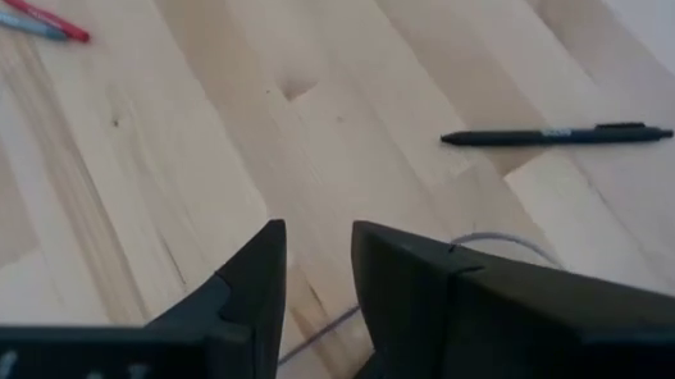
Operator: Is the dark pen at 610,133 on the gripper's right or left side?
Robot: Right.
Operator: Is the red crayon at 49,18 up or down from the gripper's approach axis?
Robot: Up.
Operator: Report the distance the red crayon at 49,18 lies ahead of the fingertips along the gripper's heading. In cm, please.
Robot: Approximately 23.5 cm.
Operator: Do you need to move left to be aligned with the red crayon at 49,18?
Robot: Yes.
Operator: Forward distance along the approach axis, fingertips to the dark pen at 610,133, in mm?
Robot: Approximately 163 mm.
